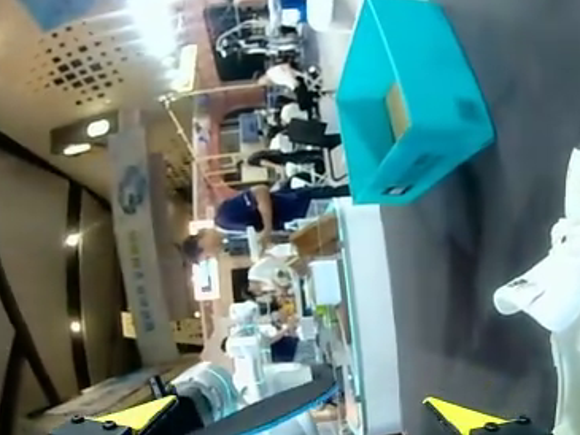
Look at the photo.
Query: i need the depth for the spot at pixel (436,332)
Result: Its depth is about 0.64 m.
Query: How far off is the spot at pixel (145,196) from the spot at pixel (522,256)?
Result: The distance is about 7.02 m.
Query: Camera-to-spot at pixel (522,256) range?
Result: It's roughly 0.37 m from the lens.
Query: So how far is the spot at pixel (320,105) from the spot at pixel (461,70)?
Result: Around 4.52 m.
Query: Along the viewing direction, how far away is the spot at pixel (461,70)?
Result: Roughly 0.44 m from the viewpoint.
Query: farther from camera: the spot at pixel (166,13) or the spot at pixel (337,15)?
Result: It's the spot at pixel (166,13).
